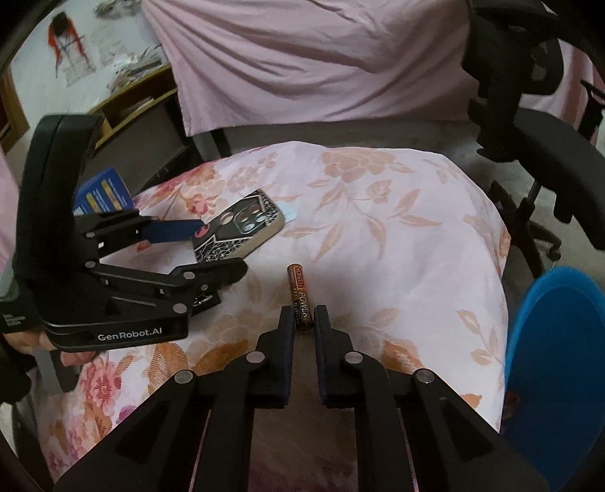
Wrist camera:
depth of the battery at [300, 293]
I need it in metres.

~0.132 m.

Does the gap between the lens and the point at [312, 447] exceed 0.04 m?

Yep.

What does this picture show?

Two black robotic grippers reach over a table with a floral cloth, one by a small battery-like cylinder and the other by a patterned phone or phone case, with an office chair and a blue bin nearby.

Please tell me the depth of the point at [224, 69] as seen from the camera. I need it in metres.

~0.726 m.

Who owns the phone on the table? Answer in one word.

Unknown

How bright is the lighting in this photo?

Fairly dim and soft

